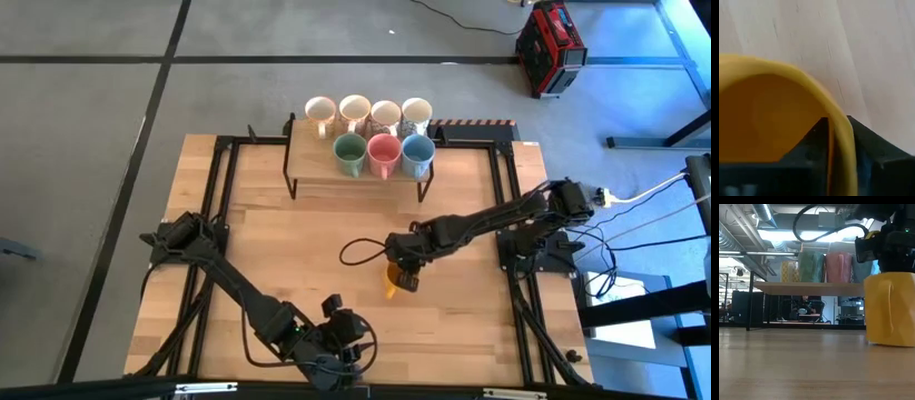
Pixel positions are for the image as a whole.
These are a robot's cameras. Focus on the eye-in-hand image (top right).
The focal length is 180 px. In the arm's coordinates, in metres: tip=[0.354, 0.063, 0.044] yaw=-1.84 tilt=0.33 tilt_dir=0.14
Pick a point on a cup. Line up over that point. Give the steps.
Cup: pixel (763, 120)
Going straight down, the gripper lands at: (833, 128)
Gap right in the picture ≈ -0.063 m
Gap up in the picture ≈ -0.004 m
Picture right, in the arm's axes = (cos(yaw), sin(yaw)) = (cos(-1.84), sin(-1.84)) = (-0.266, -0.964)
Picture up, in the arm's axes = (-sin(yaw), cos(yaw)) = (0.964, -0.266)
Move = gap right * picture right + gap up * picture up = -0.063 * (-0.266, -0.964) + (-0.004) * (0.964, -0.266) = (0.013, 0.062) m
Goal = tip + move = (0.354, 0.063) + (0.013, 0.062) = (0.367, 0.125) m
Distance to move = sqrt(0.013^2 + 0.062^2) = 0.063 m
Lined up already (within 0.02 m)? 0.063 >= 0.02, so no
